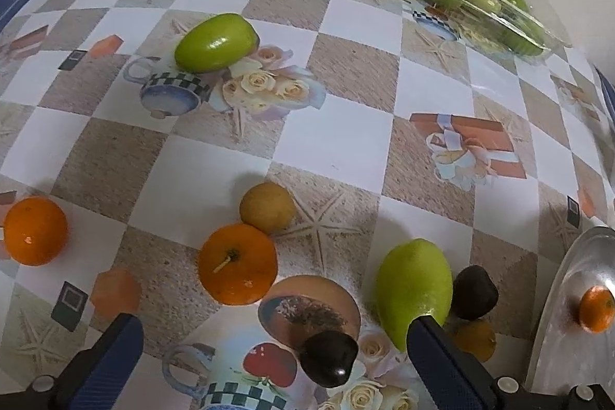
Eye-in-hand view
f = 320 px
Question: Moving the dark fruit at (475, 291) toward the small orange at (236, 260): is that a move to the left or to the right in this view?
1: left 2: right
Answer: 1

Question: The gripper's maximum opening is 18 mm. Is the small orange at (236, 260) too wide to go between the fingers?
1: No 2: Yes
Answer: 2

